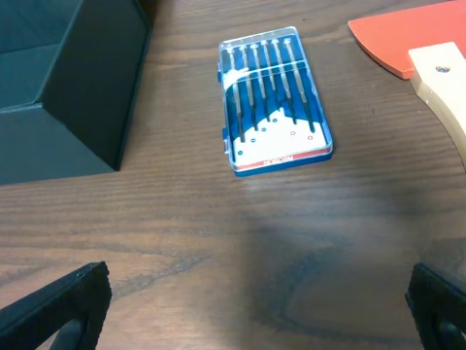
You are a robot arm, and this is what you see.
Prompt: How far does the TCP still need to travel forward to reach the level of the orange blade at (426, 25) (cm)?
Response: 20.6 cm from the fingertips.

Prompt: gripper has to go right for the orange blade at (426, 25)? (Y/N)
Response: Y.

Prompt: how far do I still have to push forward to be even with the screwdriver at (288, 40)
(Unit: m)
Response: Approximately 0.225 m.

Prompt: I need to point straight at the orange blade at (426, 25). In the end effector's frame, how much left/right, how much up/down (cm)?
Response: Go 13.5 cm to the right and 7.5 cm up.

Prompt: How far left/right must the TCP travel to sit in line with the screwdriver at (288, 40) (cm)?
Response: From here, 2.7 cm to the right.

